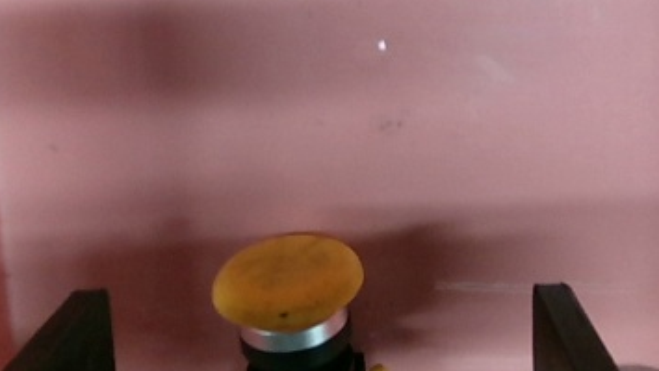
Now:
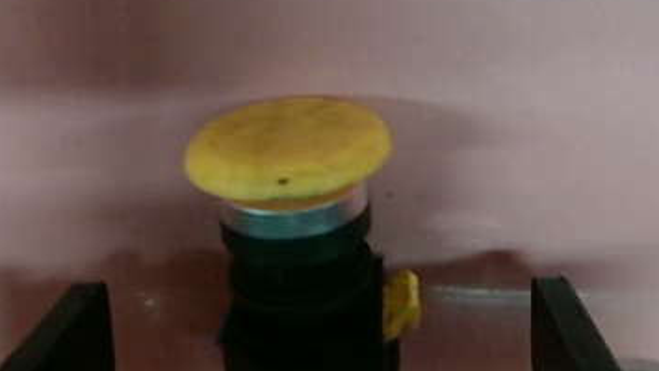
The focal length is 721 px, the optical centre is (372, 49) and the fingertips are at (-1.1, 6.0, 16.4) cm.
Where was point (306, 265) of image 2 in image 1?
[302, 369]
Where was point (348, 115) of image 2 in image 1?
[330, 253]
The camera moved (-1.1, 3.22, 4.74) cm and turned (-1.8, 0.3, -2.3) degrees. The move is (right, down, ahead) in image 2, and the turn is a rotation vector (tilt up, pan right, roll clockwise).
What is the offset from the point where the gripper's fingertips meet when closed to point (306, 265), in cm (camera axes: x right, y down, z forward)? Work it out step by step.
Match in image 1: (302, 369)
Lens distortion: small
Corrected for the turn = (302, 369) rotated by (1.8, -0.3, 2.3) degrees = (287, 339)
Parallax in y = 339 - 265 = 74 px
Pixels from centre = 339 - 49 = 290 px
Depth = (focal length * move down - pixels from centre * move ahead) / parallax = (721 * 3.22 - 290 * 4.74) / 74 = (2321.62 - 1374.6) / 74 = 947.02 / 74 = 12.8 cm
Right of the camera = (x - centre x) * depth / focal length = (306 - 372) * 12.8 / 721 = -1.2 cm
Down from the camera = (y - centre y) * depth / focal length = (265 - 49) * 12.8 / 721 = 3.8 cm
Offset = (right, down, depth) - fingertips = (-1.2, 3.8, 12.8) - (-1.1, 6.0, 16.4) = (-0.1, -2.2, -3.6) cm
Between the fingers? no
